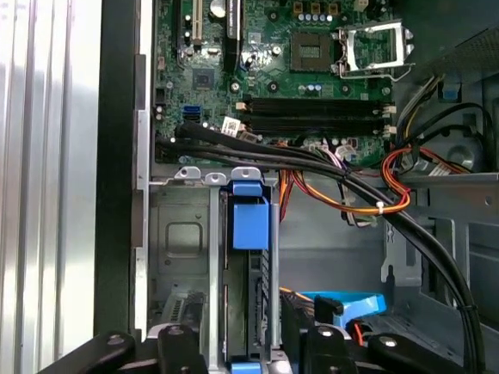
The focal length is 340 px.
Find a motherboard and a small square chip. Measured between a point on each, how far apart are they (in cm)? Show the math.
Motherboard: pixel (249, 49), depth ≈ 34.8 cm
Small square chip: pixel (203, 76), depth ≈ 34.3 cm
Gap in the image plane ≈ 5.6 cm
Depth gap = 34.8 - 34.3 = 0.5 cm
Total distance = sqrt(gap in the image plane^2 + depth gap^2) = sqrt(5.6^2 + 0.5^2) = 5.6 cm
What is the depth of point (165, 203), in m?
0.351
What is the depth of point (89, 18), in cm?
35.9
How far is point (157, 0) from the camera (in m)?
0.345
